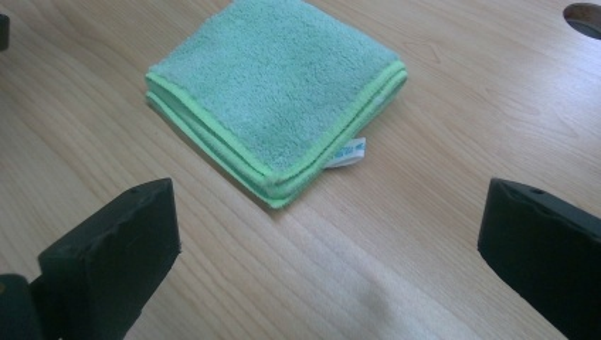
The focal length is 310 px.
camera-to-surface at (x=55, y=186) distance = 17.6 cm
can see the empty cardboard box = No
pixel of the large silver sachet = No large silver sachet visible
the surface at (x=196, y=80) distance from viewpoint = 18.5 cm
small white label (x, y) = (x=350, y=155)
